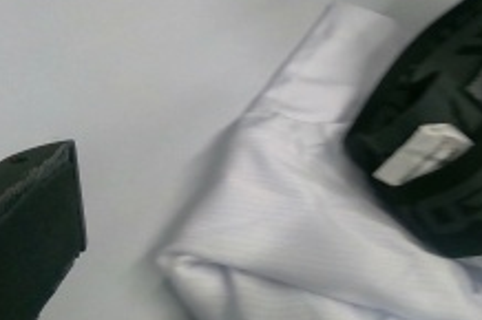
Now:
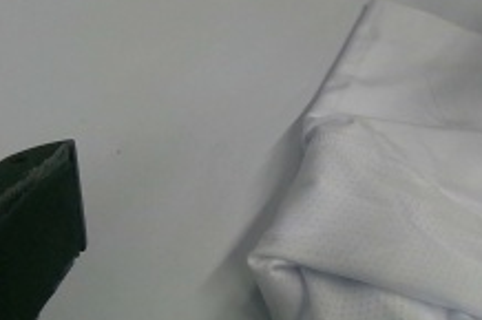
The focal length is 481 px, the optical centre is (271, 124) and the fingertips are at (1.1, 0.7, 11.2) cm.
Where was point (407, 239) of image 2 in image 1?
[327, 236]
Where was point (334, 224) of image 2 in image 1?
[255, 222]
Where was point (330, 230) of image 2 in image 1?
[249, 228]
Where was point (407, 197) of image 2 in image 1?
[331, 196]
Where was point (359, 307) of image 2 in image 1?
[277, 308]
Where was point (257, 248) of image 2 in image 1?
[169, 244]
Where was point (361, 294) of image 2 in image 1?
[278, 294]
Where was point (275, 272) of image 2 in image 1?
[186, 270]
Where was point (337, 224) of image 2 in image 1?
[257, 222]
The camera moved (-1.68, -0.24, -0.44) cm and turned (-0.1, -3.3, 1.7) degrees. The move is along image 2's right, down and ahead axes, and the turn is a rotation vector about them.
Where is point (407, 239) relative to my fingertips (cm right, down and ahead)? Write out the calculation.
In image 1: (327, 236)
Lens distortion: small
Without the rotation = (327, 236) rotated by (0.1, 3.3, -1.7) degrees = (359, 234)
Disparity in x = 359 - 407 = -48 px
Pixels from centre = 359 - 271 = 88 px
Depth = (focal length * move right - pixels from centre * move ahead) / disparity = (481 * (-1.68) - 88 * (-0.44)) / (-48) = (-808.08 - (-38.72)) / (-48) = -769.36 / (-48) = 16.0 cm
Right of the camera = (x - centre x) * depth / focal length = (407 - 271) * 16.0 / 481 = 4.5 cm
Down from the camera = (y - centre y) * depth / focal length = (239 - 124) * 16.0 / 481 = 3.8 cm
From the fingertips = (right, down, depth) - fingertips = (4.5, 3.8, 16.0) - (1.1, 0.7, 11.2) = (3.4, 3.1, 4.8) cm
Is that point where the fingertips would close? no
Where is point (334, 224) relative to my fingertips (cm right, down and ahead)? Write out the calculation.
In image 1: (255, 222)
Lens distortion: small
Without the rotation = (255, 222) rotated by (0.1, 3.3, -1.7) degrees = (286, 221)
Disparity in x = 286 - 334 = -48 px
Pixels from centre = 286 - 271 = 15 px
Depth = (focal length * move right - pixels from centre * move ahead) / disparity = (481 * (-1.68) - 15 * (-0.44)) / (-48) = (-808.08 - (-6.6)) / (-48) = -801.48 / (-48) = 16.7 cm
Right of the camera = (x - centre x) * depth / focal length = (334 - 271) * 16.7 / 481 = 2.2 cm
Down from the camera = (y - centre y) * depth / focal length = (224 - 124) * 16.7 / 481 = 3.5 cm
From the fingertips = (right, down, depth) - fingertips = (2.2, 3.5, 16.7) - (1.1, 0.7, 11.2) = (1.1, 2.8, 5.5) cm
Is that point where the fingertips would close? no
